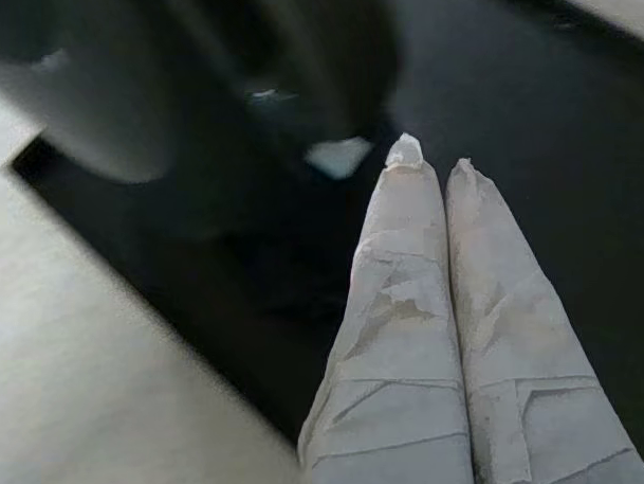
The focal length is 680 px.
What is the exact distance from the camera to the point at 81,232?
13.37 inches

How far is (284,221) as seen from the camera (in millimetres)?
307

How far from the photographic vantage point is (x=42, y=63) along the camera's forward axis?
0.20m

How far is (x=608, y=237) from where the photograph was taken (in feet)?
0.93

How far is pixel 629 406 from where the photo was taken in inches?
10.10

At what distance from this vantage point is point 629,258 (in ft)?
0.91

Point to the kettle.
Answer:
[126, 11]

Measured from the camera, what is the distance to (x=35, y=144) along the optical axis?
363 millimetres

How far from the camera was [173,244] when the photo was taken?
0.32 metres
